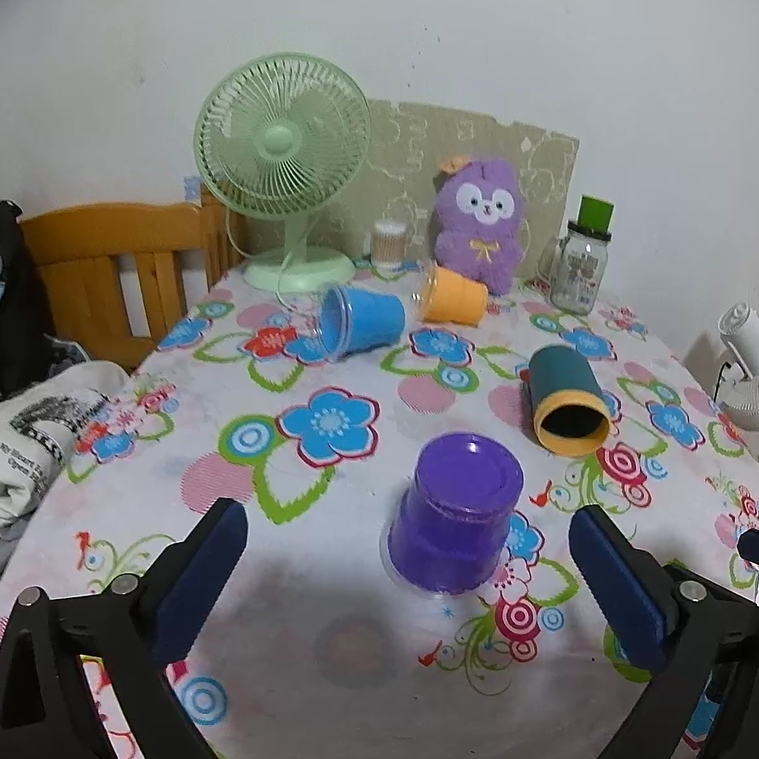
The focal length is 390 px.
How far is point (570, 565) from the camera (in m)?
0.23
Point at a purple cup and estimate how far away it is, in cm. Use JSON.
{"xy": [449, 530], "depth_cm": 17.5}
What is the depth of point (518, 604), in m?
0.20
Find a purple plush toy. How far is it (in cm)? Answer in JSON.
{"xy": [477, 207], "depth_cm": 54.1}
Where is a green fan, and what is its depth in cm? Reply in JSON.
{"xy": [282, 132], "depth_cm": 35.4}
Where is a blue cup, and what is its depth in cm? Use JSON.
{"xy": [357, 320], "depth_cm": 36.6}
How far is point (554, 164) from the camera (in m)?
0.57
